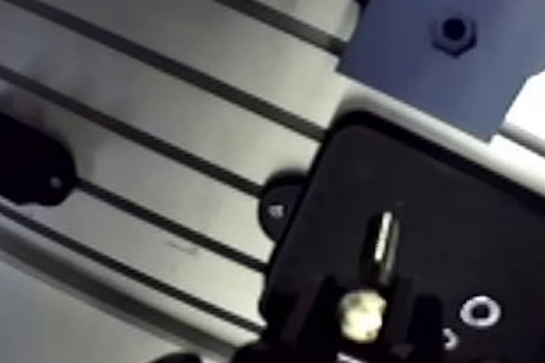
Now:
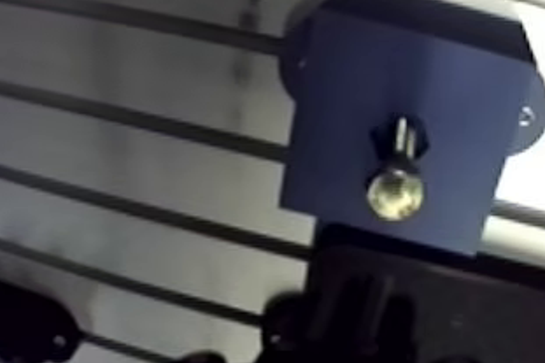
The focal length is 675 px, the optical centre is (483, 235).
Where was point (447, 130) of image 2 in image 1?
[491, 38]
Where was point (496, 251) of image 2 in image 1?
[486, 163]
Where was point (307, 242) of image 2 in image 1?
[324, 125]
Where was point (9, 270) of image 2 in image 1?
[21, 108]
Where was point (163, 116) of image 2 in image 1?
out of view
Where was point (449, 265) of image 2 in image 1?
[449, 164]
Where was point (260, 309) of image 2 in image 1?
[262, 181]
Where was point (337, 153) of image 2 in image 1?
[399, 36]
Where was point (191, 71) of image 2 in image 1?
out of view
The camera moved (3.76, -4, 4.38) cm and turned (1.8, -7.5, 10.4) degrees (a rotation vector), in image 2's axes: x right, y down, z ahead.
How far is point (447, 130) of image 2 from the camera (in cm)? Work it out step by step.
Match in image 1: (491, 38)
Lens distortion: too large to triangulate
Depth ≈ 22.3 cm
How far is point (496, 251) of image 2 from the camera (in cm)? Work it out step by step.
Match in image 1: (486, 163)
Lens distortion: small
With the camera's turn undone = (486, 163) rotated by (-1.8, 7.5, -10.4) degrees = (563, 176)
Parallax in y = 176 − 251 = -75 px
Pixels from centre = 176 − 235 = -59 px
Depth = (focal length × move down − pixels from centre × move ahead) / parallax = (675 × (-4) − (-59) × 4.38) / (-75) = (-2700 − (-258.42)) / (-75) = -2441.58 / (-75) = 32.6 cm
